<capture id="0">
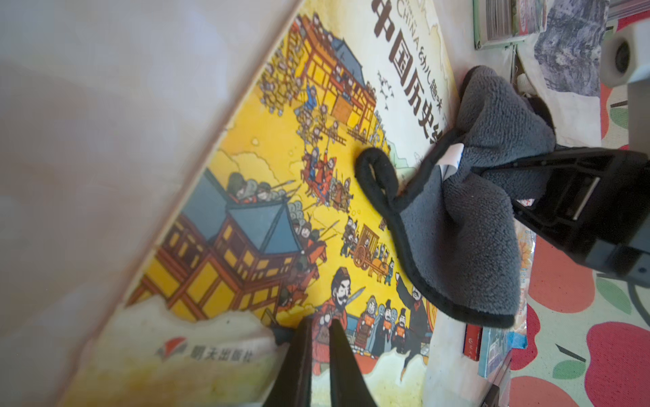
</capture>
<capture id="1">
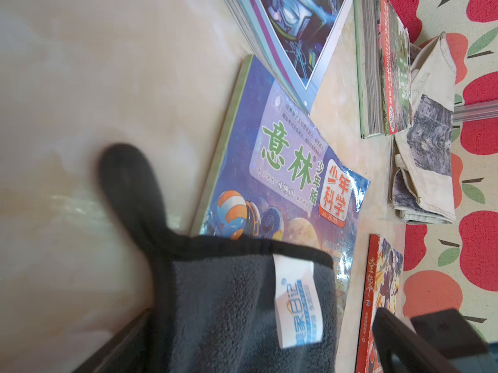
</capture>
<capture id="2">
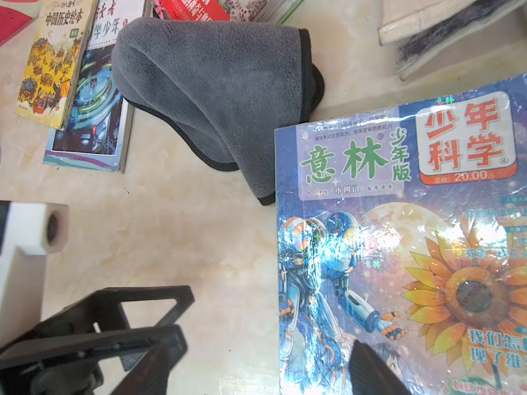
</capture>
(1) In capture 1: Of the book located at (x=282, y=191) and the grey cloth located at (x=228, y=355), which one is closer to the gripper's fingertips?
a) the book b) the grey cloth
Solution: b) the grey cloth
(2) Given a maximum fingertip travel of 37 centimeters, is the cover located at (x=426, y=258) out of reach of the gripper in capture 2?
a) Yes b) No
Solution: b) No
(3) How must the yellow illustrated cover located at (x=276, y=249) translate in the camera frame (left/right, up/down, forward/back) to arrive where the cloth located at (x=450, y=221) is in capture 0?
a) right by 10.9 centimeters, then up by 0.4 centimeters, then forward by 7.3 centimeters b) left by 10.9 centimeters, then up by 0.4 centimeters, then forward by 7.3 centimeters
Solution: a) right by 10.9 centimeters, then up by 0.4 centimeters, then forward by 7.3 centimeters
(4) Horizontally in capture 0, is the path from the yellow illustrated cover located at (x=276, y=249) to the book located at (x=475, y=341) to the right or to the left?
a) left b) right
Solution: b) right
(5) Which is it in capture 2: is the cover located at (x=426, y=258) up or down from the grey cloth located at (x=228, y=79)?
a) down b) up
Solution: a) down
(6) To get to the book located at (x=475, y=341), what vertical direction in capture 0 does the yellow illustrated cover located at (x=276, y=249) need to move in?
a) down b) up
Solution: a) down
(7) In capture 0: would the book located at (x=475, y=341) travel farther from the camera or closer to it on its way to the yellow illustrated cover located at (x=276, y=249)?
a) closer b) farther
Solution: a) closer
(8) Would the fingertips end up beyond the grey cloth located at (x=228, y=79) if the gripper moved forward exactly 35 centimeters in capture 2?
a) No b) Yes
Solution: b) Yes
